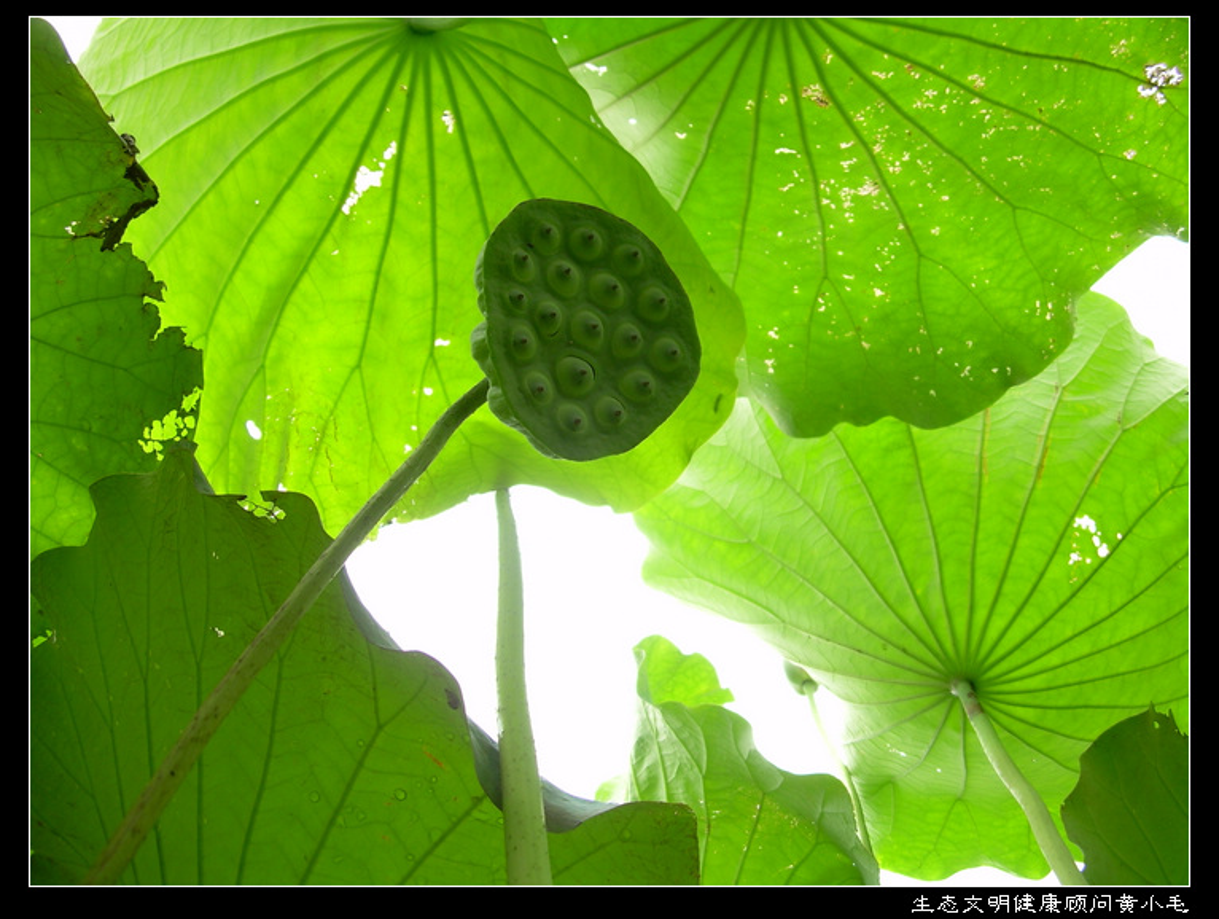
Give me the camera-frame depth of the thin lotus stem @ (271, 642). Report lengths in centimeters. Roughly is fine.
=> ~49 centimeters.
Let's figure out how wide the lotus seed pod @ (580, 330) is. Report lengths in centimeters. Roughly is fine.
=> ~10 centimeters.
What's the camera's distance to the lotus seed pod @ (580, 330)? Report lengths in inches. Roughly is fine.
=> ~22 inches.
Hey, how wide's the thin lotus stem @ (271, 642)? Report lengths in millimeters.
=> ~8 millimeters.
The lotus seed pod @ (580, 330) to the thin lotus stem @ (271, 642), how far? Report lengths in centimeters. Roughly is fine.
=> ~16 centimeters.
